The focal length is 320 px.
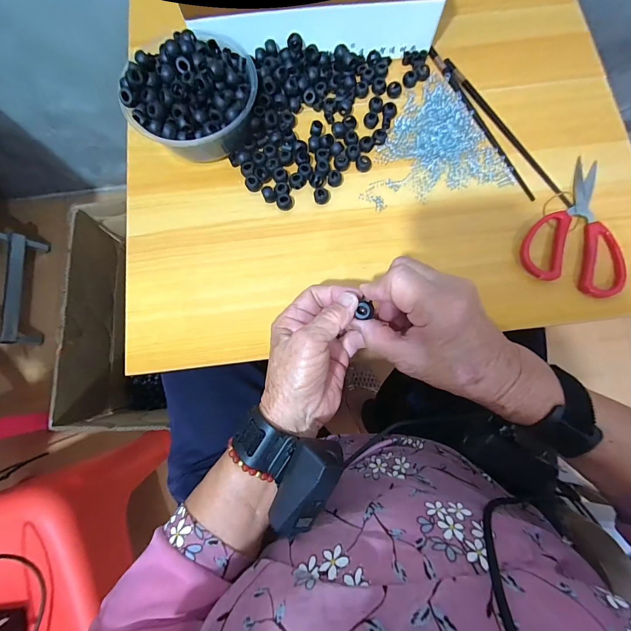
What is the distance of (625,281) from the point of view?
0.34 m

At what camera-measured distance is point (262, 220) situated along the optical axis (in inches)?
14.44

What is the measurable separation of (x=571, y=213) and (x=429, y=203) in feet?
0.53

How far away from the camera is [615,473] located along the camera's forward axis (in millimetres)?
221

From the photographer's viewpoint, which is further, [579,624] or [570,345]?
[570,345]

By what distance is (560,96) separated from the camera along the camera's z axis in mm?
393

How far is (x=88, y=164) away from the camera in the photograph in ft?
2.70

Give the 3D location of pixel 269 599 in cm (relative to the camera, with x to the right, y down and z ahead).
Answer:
(-3.0, 18.5, 20.7)

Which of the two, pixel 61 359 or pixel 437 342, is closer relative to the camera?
pixel 437 342

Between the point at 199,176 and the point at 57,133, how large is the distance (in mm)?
630

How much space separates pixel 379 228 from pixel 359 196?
0.150ft

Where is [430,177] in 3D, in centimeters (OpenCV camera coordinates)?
(13.4, -16.1, 36.9)

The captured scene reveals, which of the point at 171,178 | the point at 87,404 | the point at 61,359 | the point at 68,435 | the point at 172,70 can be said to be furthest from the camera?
the point at 68,435

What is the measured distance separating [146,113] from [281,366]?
0.30 meters

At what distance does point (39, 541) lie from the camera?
0.47 meters

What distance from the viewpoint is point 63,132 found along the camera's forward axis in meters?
0.73

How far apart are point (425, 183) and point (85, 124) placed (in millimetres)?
777

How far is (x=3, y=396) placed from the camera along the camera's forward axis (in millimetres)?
839

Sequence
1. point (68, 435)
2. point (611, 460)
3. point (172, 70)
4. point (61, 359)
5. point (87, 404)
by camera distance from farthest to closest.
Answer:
point (68, 435), point (87, 404), point (61, 359), point (172, 70), point (611, 460)

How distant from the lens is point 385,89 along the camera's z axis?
0.39m

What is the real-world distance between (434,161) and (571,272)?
0.20m

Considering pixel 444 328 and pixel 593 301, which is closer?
pixel 444 328

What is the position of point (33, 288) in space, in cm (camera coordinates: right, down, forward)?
(-77.8, -7.4, 87.9)
